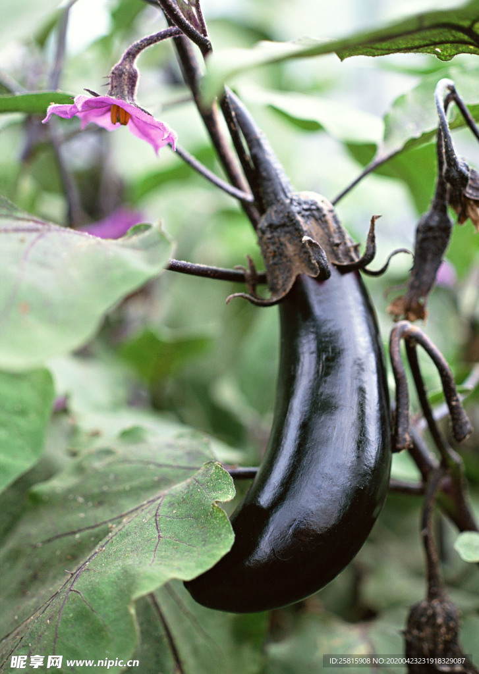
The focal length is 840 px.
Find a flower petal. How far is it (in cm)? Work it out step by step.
Pixel: (104, 118)
Edge pixels: (51, 105), (175, 135)
Size in pixels = √((175 - 51)² + (135 - 105)²) = 128 px
True size ≈ 5.0 cm
Distance = focal length × true size / size in pixels = 840 × 5.0 / 128 = 32.8 cm
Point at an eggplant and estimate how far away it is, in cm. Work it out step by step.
Pixel: (310, 436)
Edge pixels: (290, 601), (327, 201)
Size in pixels = √((327 - 290)² + (601 - 201)²) = 402 px
True size ≈ 14.8 cm
Distance = focal length × true size / size in pixels = 840 × 14.8 / 402 = 30.9 cm
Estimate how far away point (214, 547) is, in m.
0.29
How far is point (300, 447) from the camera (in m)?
0.31
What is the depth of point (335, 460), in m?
0.30
